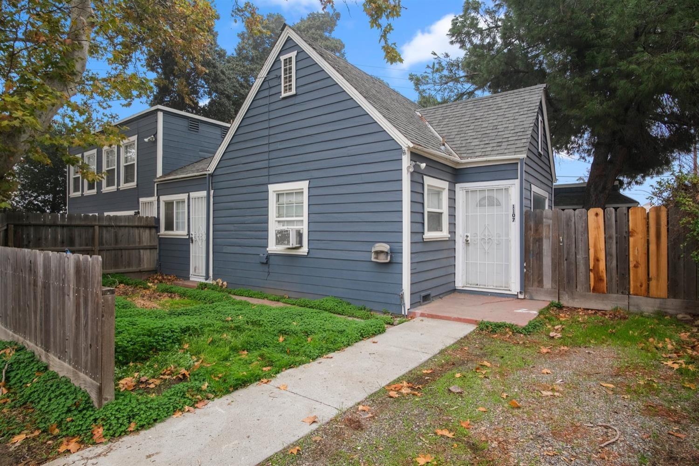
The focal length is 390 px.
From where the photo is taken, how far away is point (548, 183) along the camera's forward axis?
435 inches

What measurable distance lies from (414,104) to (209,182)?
6897 millimetres

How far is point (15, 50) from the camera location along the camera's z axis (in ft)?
22.3

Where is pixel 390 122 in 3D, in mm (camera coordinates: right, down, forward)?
(749, -2028, 7188)

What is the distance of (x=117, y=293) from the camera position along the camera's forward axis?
31.3ft

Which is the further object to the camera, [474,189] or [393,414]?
[474,189]

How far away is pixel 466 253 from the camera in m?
8.73

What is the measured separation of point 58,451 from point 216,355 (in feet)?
6.25

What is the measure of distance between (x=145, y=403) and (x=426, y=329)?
398cm

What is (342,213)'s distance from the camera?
307 inches

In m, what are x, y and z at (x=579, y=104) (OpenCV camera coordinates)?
(7.52, -4.20, 12.83)

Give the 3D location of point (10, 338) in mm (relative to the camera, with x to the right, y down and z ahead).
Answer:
(-4509, 1399, 5199)

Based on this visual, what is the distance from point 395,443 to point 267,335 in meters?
3.01

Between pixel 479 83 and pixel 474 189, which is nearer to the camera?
pixel 474 189

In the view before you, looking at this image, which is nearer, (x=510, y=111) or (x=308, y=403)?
(x=308, y=403)

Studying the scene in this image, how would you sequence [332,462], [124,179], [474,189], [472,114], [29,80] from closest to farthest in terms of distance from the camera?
[332,462], [29,80], [474,189], [472,114], [124,179]

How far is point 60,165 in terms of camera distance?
2144 centimetres

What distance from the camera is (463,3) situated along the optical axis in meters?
16.8

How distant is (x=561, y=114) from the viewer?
1449 centimetres

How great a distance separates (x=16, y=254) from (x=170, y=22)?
799 cm

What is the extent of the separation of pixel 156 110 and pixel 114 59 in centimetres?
507

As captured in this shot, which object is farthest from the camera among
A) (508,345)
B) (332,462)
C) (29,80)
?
(29,80)

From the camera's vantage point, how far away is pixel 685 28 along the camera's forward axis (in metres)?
10.5
